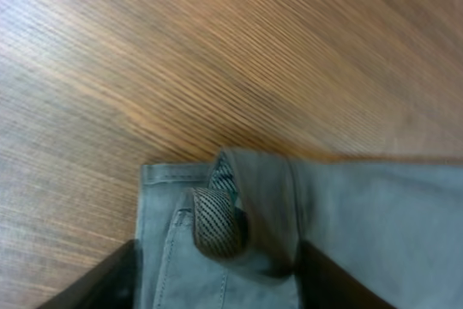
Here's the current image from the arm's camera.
Input: Tell me which way, left or right, the TCP should go for the denim near x=396, y=218.
Output: Right
Input: If we only count the gripper's forward direction, how far is the denim near x=396, y=218 from the fingertips (inches)? Roughly is fine. Say it as you would aloud.
Output: Four inches
